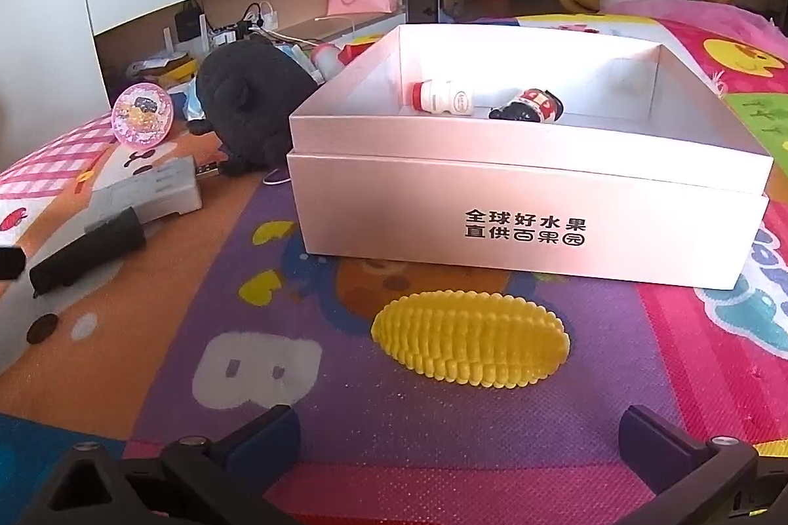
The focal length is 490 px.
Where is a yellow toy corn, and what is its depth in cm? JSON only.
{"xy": [470, 338], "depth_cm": 14.9}
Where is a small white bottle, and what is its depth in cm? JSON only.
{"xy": [444, 97], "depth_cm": 32.8}
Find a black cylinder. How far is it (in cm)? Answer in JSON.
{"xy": [90, 250], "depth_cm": 20.4}
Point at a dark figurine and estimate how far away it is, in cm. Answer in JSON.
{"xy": [527, 105], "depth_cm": 28.1}
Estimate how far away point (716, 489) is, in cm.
6.9
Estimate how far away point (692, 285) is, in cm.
19.7
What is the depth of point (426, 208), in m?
0.190
